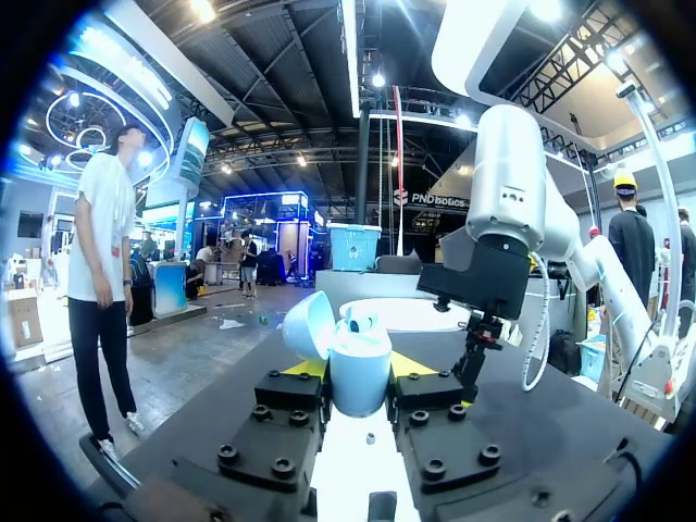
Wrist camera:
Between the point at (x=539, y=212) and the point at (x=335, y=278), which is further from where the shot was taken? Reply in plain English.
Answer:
My answer is the point at (x=335, y=278).
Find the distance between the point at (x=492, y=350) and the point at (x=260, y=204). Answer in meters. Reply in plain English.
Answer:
Around 6.41 meters.
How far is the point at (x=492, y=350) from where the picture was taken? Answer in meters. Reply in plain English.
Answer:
Somewhere near 0.48 meters.
